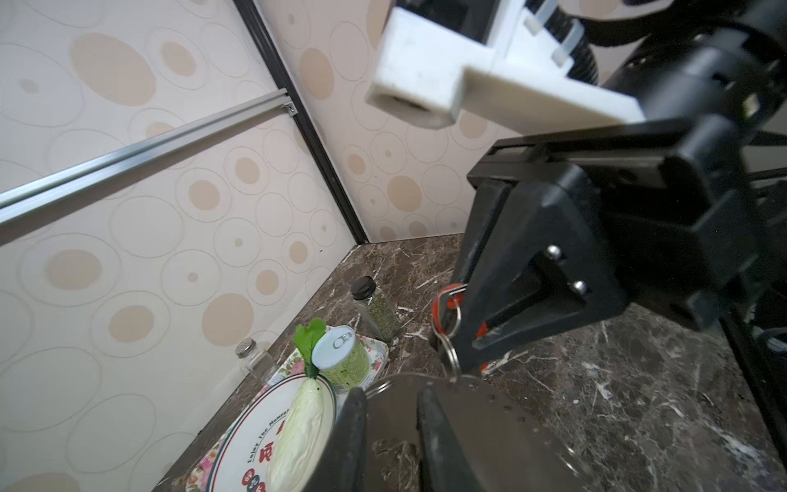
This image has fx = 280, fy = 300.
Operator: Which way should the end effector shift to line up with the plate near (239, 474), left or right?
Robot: left
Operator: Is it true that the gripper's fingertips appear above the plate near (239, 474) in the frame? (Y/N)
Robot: Y
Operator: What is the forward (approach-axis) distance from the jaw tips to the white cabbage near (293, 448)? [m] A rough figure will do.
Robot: 0.13 m
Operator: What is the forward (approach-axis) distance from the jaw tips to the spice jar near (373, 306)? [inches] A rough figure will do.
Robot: 12 in
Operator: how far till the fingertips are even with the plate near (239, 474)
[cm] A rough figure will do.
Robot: 14 cm
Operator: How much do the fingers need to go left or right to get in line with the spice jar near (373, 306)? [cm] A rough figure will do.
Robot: 3 cm to the left
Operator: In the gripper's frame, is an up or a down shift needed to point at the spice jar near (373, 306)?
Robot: down
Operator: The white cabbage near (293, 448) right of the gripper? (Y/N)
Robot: N
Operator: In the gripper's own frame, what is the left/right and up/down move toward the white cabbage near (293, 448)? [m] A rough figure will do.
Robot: 0.12 m to the left / 0.27 m down
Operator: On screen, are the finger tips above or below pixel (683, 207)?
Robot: below
